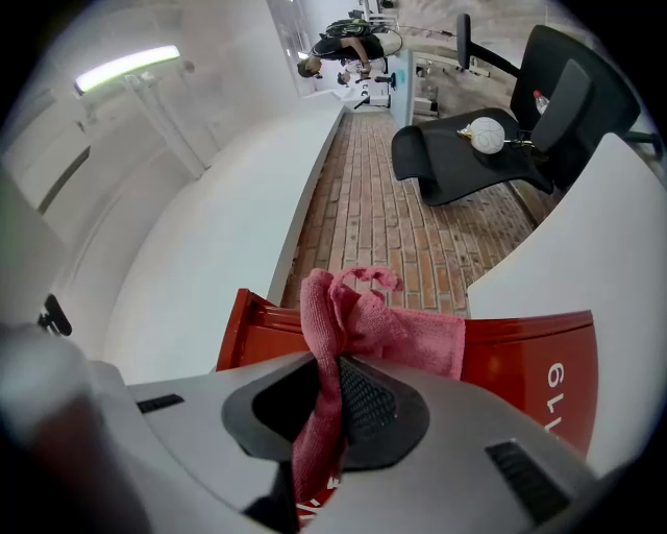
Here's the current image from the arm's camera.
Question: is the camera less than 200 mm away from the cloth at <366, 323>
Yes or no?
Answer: Yes

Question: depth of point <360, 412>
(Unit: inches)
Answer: It's about 2.9 in away.

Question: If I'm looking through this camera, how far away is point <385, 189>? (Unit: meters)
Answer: Around 0.790 m.

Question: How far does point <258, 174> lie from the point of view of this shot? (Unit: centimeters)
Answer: Roughly 86.0 cm.

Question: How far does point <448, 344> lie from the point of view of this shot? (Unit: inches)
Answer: Looks like 4.3 in.

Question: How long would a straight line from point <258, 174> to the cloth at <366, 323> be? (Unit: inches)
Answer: My estimate is 44.3 in.

